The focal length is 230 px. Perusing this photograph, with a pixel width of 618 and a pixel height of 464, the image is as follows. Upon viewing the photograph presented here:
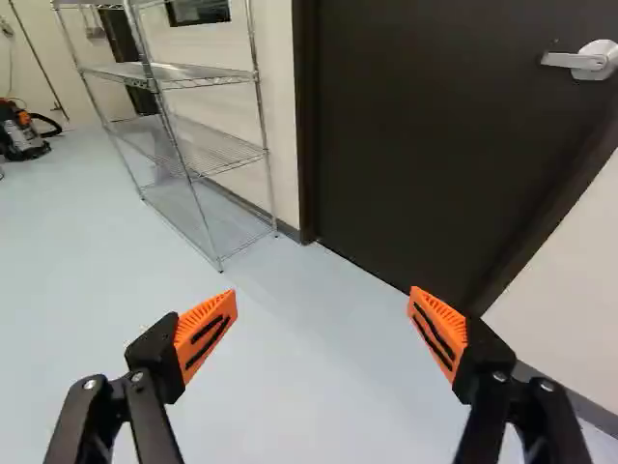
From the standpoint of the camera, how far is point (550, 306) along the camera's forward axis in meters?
0.71

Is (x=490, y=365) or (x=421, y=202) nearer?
(x=490, y=365)

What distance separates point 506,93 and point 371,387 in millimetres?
1013

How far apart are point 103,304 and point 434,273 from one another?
1.54 m

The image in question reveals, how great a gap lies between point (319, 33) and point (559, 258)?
105.3cm

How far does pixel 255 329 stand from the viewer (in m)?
1.02

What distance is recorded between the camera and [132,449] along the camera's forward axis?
0.69m

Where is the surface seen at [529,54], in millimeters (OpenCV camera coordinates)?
(509, -446, 527)

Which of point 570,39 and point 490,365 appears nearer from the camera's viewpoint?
point 490,365

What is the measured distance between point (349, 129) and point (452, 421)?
113.6 centimetres

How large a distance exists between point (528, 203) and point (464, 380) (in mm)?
810

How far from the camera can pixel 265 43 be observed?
34.86 inches

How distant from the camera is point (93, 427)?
0.09 meters

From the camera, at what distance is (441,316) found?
14.1 centimetres

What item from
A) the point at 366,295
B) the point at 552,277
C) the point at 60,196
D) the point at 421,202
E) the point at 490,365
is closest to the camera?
the point at 490,365

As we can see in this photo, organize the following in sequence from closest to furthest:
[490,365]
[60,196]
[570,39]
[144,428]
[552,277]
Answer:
1. [144,428]
2. [490,365]
3. [570,39]
4. [552,277]
5. [60,196]

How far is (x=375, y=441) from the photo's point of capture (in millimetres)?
737

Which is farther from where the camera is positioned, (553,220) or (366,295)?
(366,295)

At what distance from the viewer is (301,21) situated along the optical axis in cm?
74.3

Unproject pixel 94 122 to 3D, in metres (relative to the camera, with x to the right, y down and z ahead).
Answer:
(-3.224, -1.727, 3.270)

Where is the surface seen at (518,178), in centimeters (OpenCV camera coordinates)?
(58.7, -18.4, 66.2)

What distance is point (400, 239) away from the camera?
1044 millimetres

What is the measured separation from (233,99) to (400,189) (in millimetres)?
966
